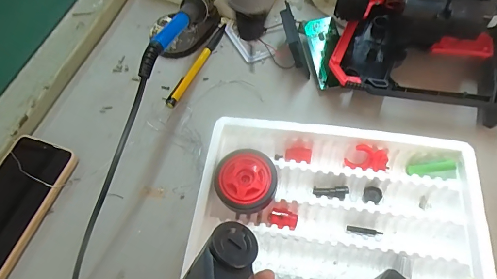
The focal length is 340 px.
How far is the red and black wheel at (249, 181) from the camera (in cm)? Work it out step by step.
Opposite edges: (245, 148), (245, 214)
Physical size parallel to the image plane: about 6.1 cm
Size in pixels = 214 - 148 = 66 px
Distance from the camera = focal length * physical size / size in pixels = 340 * 6.1 / 66 = 31.4 cm
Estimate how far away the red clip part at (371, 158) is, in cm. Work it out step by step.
Opposite edges: (344, 158), (386, 163)
Physical size parallel to the image plane: about 4.3 cm
Size in pixels = sqrt((386 - 344)^2 + (163 - 158)^2) = 42 px
Distance from the camera = focal length * physical size / size in pixels = 340 * 4.3 / 42 = 34.8 cm
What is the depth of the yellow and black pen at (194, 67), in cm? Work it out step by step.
Opposite edges: (225, 25), (168, 106)
Physical size parallel to the image plane: about 12.5 cm
Size in pixels = sqrt((225 - 168)^2 + (106 - 25)^2) = 99 px
Distance from the camera = focal length * physical size / size in pixels = 340 * 12.5 / 99 = 42.9 cm
